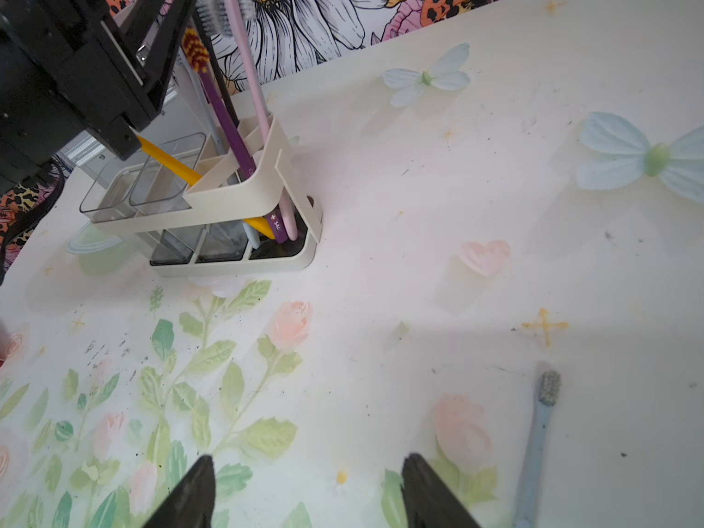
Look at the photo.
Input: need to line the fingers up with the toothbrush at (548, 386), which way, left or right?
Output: right
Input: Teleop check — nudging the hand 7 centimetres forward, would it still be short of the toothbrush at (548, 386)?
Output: Yes
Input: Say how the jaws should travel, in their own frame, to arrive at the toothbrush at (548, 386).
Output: 15.5 centimetres to the right; 5.4 centimetres down; 9.3 centimetres forward
